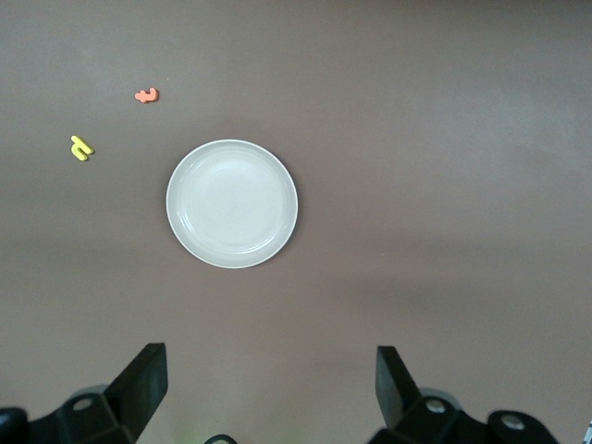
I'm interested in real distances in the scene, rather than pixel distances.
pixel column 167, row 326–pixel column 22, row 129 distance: 0.379 m
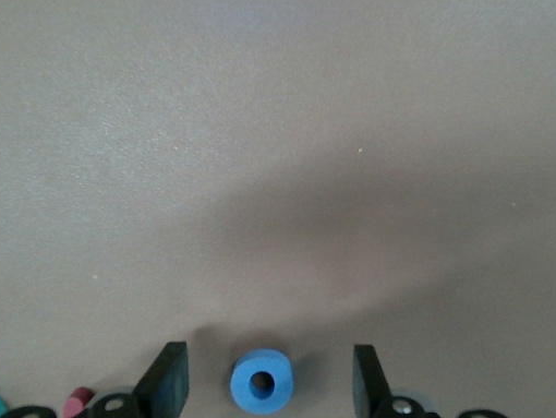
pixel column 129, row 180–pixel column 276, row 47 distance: 0.078 m
